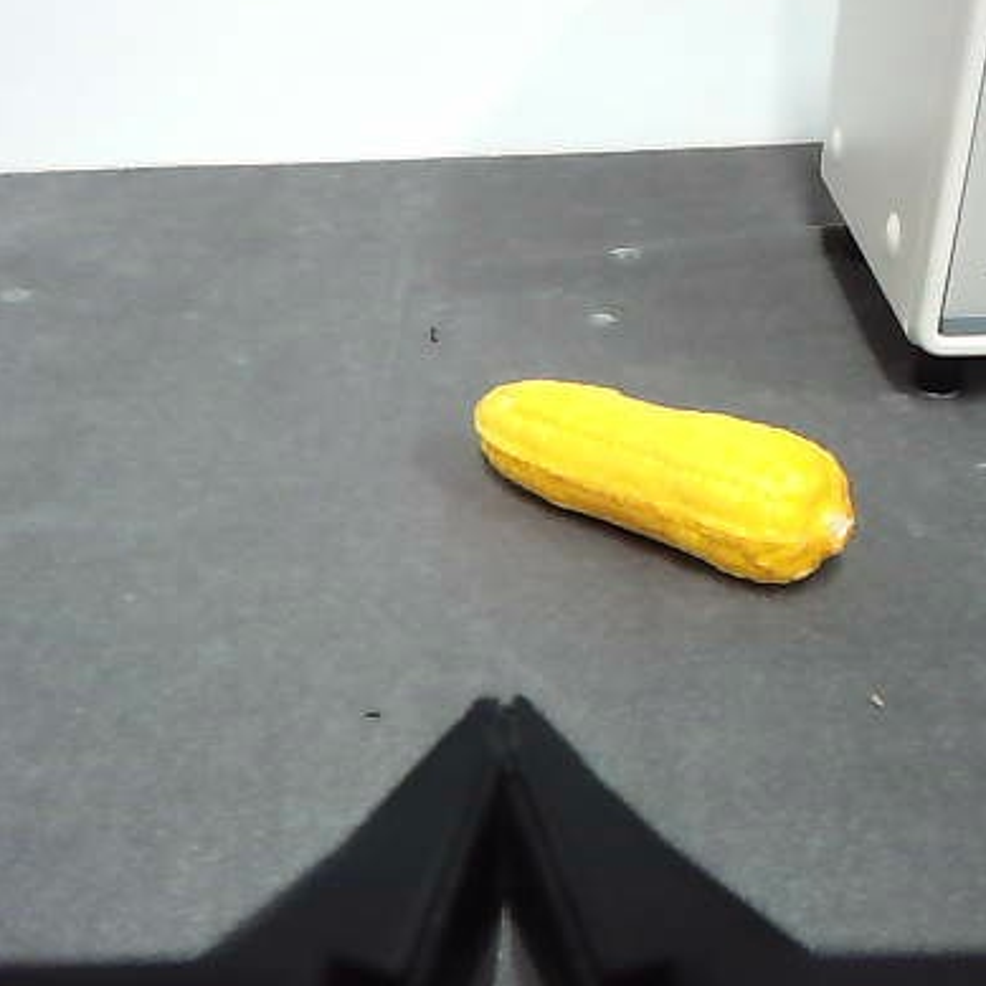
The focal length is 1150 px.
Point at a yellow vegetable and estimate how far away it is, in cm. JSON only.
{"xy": [731, 490], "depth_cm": 33.2}
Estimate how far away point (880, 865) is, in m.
0.262
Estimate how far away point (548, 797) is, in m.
0.103
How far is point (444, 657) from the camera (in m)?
0.330
